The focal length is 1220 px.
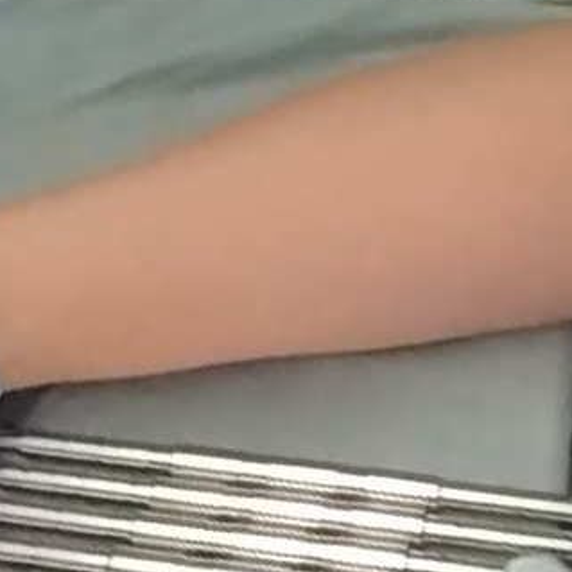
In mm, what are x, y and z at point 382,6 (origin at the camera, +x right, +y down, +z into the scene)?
(34, -98, 419)

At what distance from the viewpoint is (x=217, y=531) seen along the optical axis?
13.20 inches

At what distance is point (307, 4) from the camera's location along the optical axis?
1.369 ft

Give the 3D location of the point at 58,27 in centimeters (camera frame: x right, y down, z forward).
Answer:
(-8.1, -9.2, 43.1)

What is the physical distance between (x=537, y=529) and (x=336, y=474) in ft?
0.181

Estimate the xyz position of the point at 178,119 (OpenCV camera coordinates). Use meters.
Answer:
(-0.036, -0.056, 0.409)

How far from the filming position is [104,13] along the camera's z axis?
0.429 m

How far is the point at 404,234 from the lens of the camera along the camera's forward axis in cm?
31.6

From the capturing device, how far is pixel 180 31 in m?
0.418

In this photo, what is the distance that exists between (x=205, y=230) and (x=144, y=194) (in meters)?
0.018

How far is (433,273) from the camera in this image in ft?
1.060

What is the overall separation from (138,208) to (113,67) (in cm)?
12.1

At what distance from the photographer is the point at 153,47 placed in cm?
41.7

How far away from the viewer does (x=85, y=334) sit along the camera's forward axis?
0.330 metres

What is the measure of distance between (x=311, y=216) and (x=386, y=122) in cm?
3.1

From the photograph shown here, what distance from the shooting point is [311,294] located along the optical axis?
32.8 cm

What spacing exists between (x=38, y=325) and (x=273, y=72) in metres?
0.131

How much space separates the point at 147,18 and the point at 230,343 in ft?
0.473
